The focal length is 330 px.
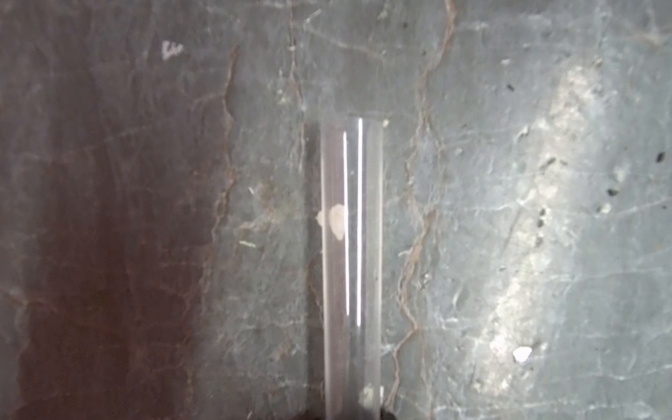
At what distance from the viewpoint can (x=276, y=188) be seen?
0.308 ft

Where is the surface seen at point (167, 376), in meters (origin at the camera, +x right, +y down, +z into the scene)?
(-0.049, 0.046, 0.097)

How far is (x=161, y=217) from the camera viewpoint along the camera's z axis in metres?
0.096

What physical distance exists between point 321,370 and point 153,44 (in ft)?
0.310

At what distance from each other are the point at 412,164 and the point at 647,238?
0.218 ft

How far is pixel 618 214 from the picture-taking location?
3.41 inches

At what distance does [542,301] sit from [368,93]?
0.234 feet

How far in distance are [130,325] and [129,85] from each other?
6.2cm

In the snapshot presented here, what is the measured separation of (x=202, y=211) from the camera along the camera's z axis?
0.313 ft

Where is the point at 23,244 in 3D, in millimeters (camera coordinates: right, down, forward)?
(-88, 9, 99)

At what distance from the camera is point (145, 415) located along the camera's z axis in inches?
3.83

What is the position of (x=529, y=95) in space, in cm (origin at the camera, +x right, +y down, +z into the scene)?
(5.1, -2.8, 8.8)

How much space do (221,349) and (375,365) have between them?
0.044 metres

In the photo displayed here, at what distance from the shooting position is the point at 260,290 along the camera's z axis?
0.310ft

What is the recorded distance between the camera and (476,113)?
8.9 centimetres

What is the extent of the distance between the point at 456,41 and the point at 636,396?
0.105 metres

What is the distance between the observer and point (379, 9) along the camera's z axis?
0.091m

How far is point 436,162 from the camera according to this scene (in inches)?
3.56
